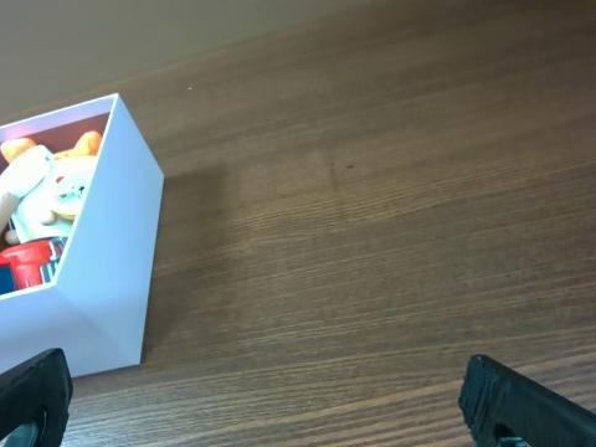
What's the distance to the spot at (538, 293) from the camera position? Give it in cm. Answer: The camera is 23.8 centimeters from the spot at (538, 293).
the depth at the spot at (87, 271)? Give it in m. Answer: Its depth is about 0.213 meters.
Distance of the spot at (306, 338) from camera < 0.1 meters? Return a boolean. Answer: False
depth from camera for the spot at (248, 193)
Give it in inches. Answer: 13.5 inches from the camera.
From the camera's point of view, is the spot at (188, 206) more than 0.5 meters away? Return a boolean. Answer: False
